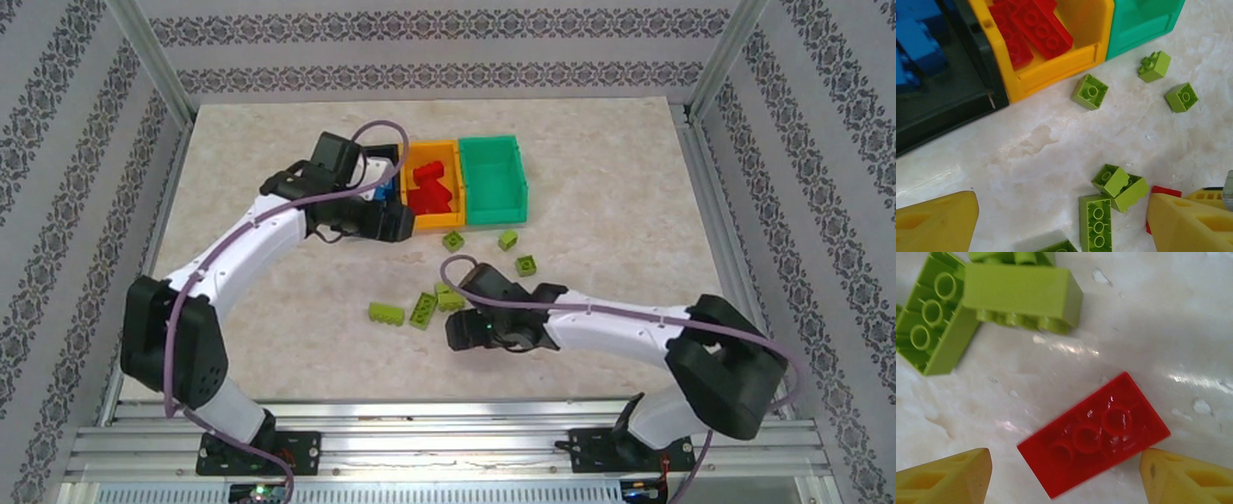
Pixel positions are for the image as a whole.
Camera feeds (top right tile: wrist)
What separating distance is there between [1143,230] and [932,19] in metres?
0.345

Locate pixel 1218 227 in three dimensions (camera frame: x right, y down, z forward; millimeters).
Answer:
(54, 35, 71)

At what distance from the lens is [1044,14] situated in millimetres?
201

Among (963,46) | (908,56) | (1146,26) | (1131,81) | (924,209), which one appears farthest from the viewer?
(1131,81)

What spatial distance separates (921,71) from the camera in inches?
8.05

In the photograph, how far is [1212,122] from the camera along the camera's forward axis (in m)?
0.339

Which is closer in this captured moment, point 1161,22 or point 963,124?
point 963,124

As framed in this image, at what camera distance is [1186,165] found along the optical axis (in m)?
0.315

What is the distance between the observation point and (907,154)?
199mm

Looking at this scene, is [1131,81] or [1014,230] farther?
[1131,81]

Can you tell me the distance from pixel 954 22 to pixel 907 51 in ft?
0.182

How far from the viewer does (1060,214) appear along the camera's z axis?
24.6 centimetres

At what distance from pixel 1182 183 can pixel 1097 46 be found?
0.793ft

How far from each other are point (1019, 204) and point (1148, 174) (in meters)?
0.182

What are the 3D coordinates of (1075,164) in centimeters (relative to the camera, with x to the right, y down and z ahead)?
(1.8, 4.5, 25.5)

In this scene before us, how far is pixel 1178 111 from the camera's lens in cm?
30.1

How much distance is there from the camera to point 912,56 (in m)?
0.161
